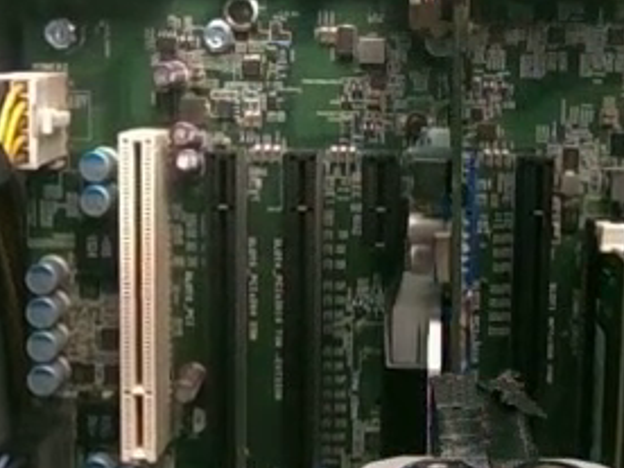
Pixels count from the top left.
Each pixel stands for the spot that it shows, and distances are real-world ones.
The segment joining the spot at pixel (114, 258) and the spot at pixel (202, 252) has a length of 2.3 centimetres.
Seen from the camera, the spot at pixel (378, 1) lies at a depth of 23.0 centimetres.
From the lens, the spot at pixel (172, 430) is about 25.6 centimetres away.
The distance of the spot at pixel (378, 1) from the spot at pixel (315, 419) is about 11.4 centimetres.
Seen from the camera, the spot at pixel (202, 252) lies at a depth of 24.7 centimetres.
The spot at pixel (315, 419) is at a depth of 25.2 centimetres.
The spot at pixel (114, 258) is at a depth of 24.9 centimetres.
